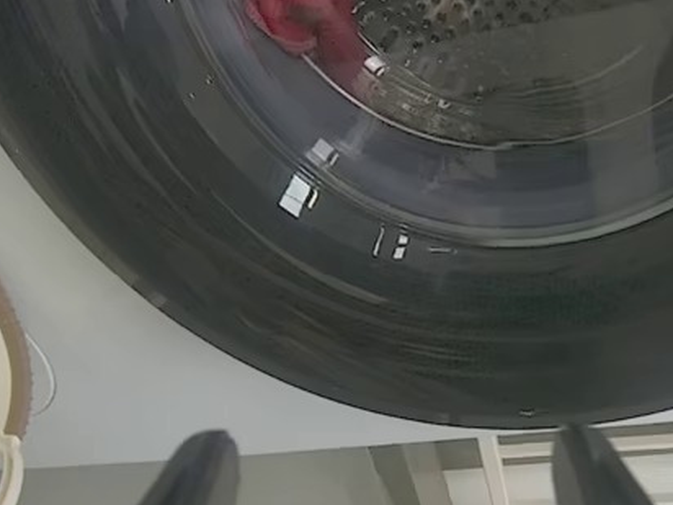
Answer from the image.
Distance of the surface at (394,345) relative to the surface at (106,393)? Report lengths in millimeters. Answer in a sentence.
The distance of the surface at (106,393) from the surface at (394,345) is about 232 mm.
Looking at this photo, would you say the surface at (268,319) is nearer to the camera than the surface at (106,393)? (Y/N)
Y
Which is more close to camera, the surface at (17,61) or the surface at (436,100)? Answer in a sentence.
Of the surface at (17,61) and the surface at (436,100), nearest the camera position is the surface at (17,61).
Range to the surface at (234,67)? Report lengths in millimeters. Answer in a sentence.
Measured from the camera, the surface at (234,67) is 419 mm away.
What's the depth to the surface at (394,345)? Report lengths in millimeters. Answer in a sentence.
Measured from the camera, the surface at (394,345) is 425 mm away.
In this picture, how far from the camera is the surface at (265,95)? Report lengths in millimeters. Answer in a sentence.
The distance from the camera to the surface at (265,95) is 430 mm.
